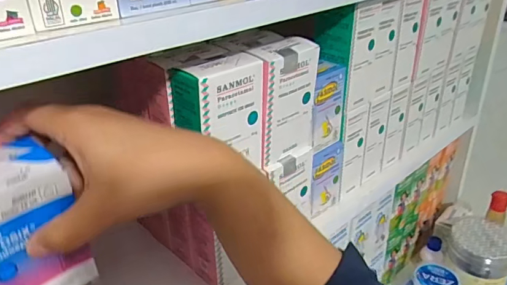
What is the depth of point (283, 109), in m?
0.37
